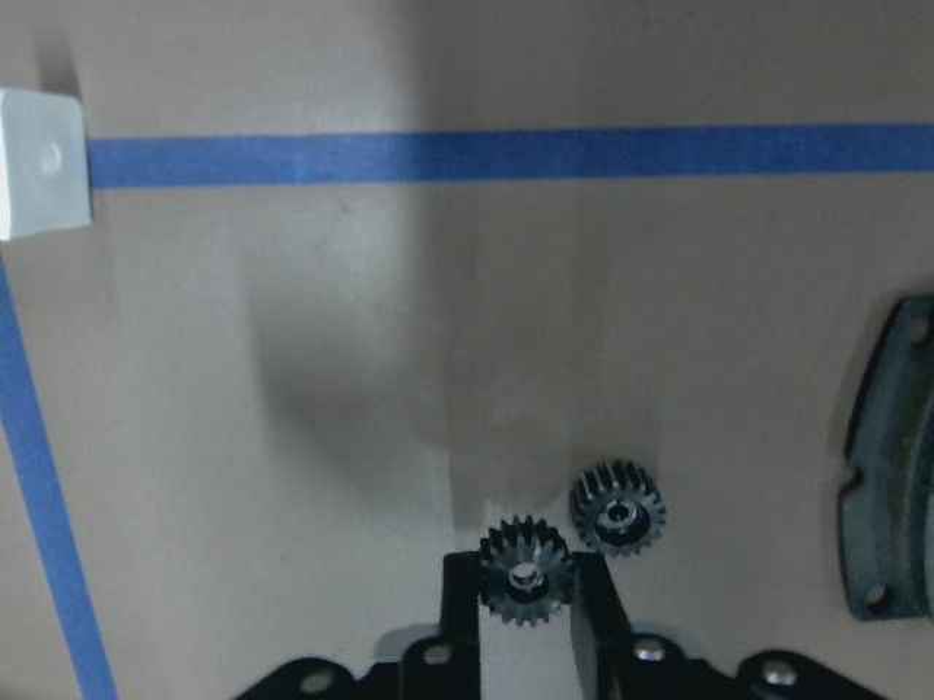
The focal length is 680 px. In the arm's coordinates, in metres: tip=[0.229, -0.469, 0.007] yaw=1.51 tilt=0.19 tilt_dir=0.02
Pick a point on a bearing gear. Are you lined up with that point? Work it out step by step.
Bearing gear: at (527, 562)
Going straight down, the gripper lands at: (523, 595)
Gap right in the image ≈ 0.000 m
Gap up in the image ≈ 0.012 m
Image right, in the arm's axes = (cos(yaw), sin(yaw)) = (cos(1.51), sin(1.51)) = (0.061, 0.998)
Image up, in the arm's axes = (-sin(yaw), cos(yaw)) = (-0.998, 0.061)
Move = gap right × image right + gap up × image up = 0.000 × (0.061, 0.998) + 0.012 × (-0.998, 0.061) = (-0.012, 0.001) m
Goal = tip + move = (0.229, -0.469) + (-0.012, 0.001) = (0.217, -0.468) m
Length of the move = √((-0.012)² + 0.001²) = 0.012 m
Lined up (within 0.02 m)? 0.012 < 0.02, so yes
